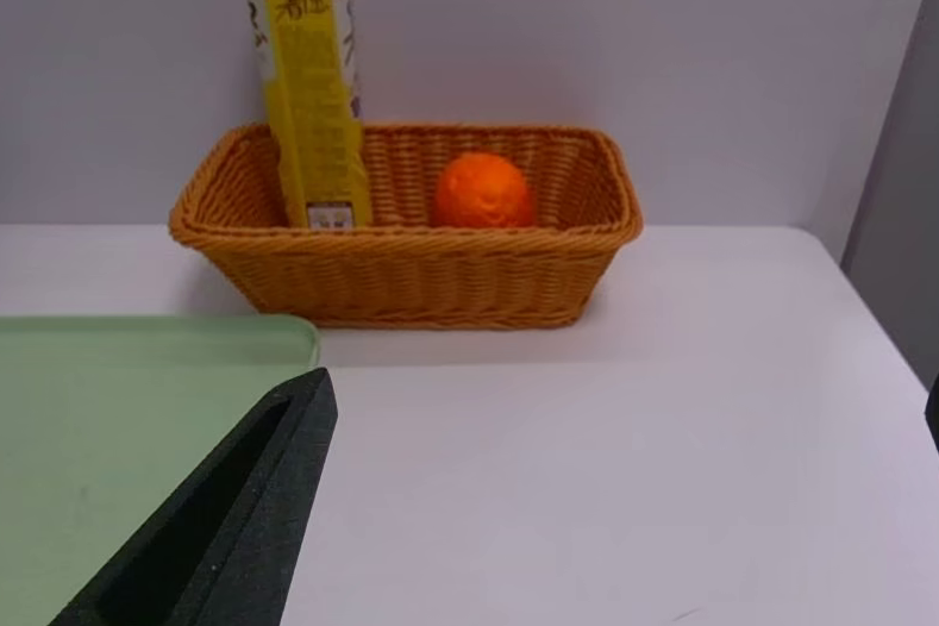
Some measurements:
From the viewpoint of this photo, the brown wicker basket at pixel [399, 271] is 48.4 centimetres away.
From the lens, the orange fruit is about 52.5 centimetres away.
